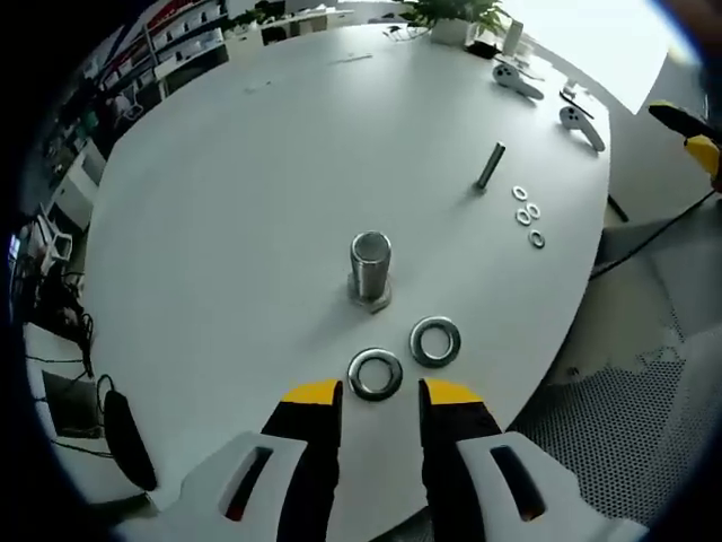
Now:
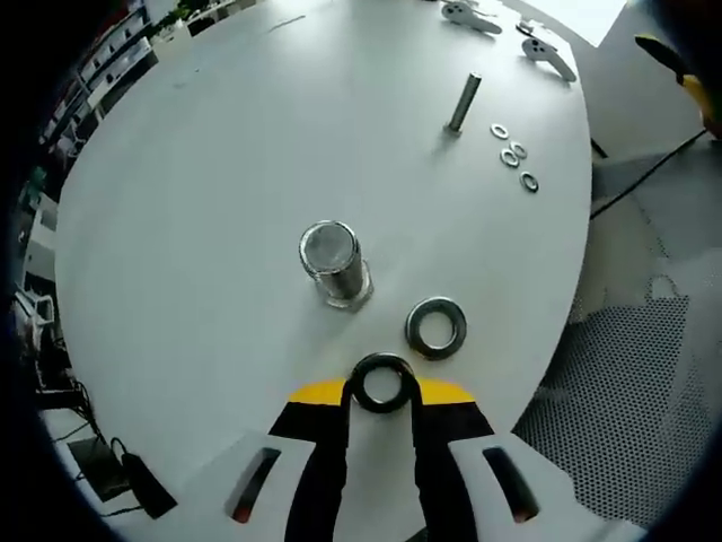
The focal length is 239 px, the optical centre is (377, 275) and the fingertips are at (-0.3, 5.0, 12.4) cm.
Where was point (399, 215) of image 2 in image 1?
[422, 247]
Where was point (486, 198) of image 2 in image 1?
[496, 247]
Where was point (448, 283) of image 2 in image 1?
[453, 308]
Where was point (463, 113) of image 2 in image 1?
[488, 174]
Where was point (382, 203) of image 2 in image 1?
[411, 235]
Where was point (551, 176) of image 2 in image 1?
[558, 236]
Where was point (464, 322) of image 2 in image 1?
[459, 342]
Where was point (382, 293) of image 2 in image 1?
[396, 303]
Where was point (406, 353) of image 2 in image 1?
[405, 358]
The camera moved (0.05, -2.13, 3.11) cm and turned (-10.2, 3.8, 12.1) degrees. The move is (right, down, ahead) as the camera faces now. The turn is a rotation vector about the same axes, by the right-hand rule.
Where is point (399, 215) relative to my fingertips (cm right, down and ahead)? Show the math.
Same point in image 1: (422, 247)
Lens distortion: small
Without the rotation = (422, 247) rotated by (10.2, -3.8, -12.1) degrees = (396, 196)
Shift in y = 196 − 215 = -19 px
Pixels from centre = 196 − 275 = -79 px
Depth = (focal length × move down − pixels from centre × move ahead) ÷ shift = (239 × (-2.13) − (-79) × 3.11) ÷ (-19) = (-509.07 − (-245.69)) ÷ (-19) = -263.38 ÷ (-19) = 13.9 cm
Right of the camera = (x − centre x) × depth ÷ focal length = (399 − 377) × 13.9 ÷ 239 = 1.3 cm
Down from the camera = (y − centre y) × depth ÷ focal length = (215 − 275) × 13.9 ÷ 239 = -3.5 cm
From the fingertips = (right, down, depth) − fingertips = (1.3, -3.5, 13.9) − (-0.3, 5.0, 12.4) = (1.6, -8.5, 1.5) cm
Would the fingertips close on that exact spot? no
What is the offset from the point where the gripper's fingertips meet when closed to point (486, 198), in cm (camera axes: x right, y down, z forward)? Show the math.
Same point in image 1: (496, 247)
Lens distortion: large, but it mostly cancels out here
Without the rotation = (496, 247) rotated by (10.2, -3.8, -12.1) degrees = (469, 181)
Shift in x = 469 − 486 = -17 px
Pixels from centre = 469 − 377 = 92 px
Depth = (focal length × move right − pixels from centre × move ahead) ÷ shift = (239 × 0.05 − 92 × 3.11) ÷ (-17) = (11.95 − 286.12) ÷ (-17) = -274.17 ÷ (-17) = 16.1 cm
Right of the camera ≈ 8.2 cm
Down from the camera ≈ -5.8 cm
From the fingertips = (right, down, depth) − fingertips = (8.2, -5.8, 16.1) − (-0.3, 5.0, 12.4) = (8.5, -10.8, 3.7) cm
Would the fingertips close on that exact spot? no
